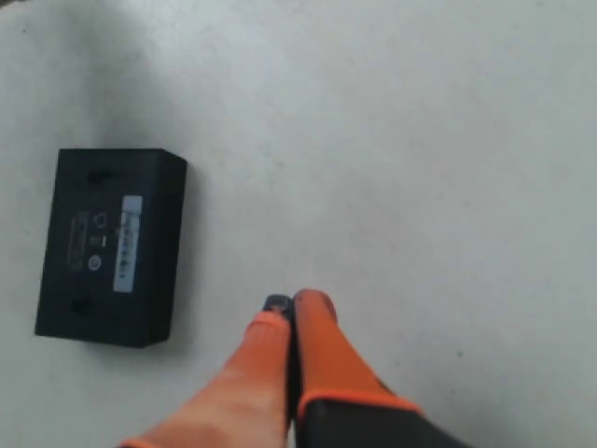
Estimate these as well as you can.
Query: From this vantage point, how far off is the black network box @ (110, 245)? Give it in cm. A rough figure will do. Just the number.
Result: 19
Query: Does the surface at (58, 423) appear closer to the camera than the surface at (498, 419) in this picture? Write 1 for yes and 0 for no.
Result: 0
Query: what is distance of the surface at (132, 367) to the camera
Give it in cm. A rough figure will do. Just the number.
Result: 21
